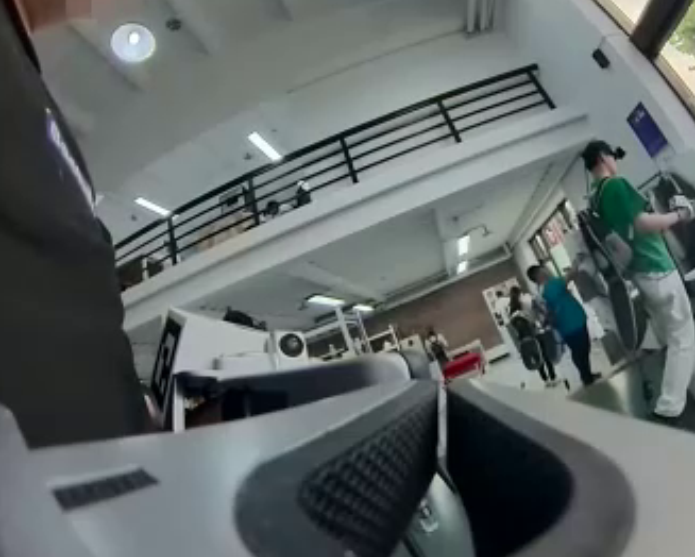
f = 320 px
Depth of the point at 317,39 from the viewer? Around 3870 mm
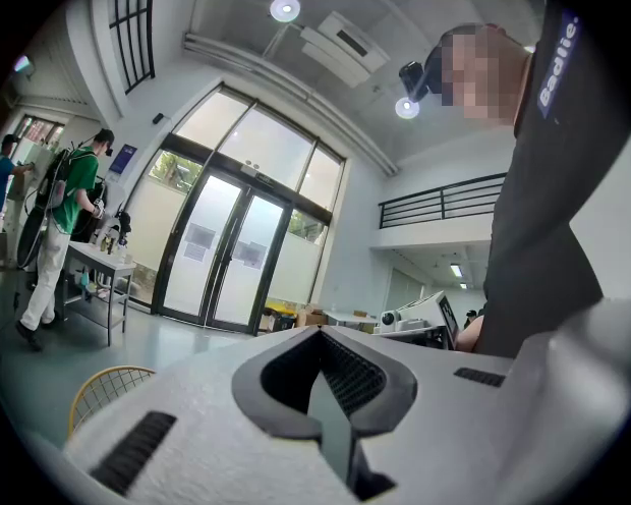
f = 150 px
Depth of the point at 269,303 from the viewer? Around 2488 mm
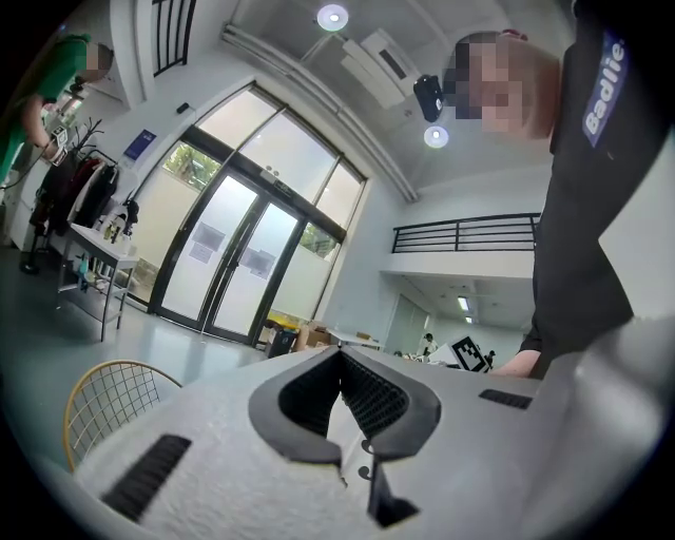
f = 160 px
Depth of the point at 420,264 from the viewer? Around 3050 mm
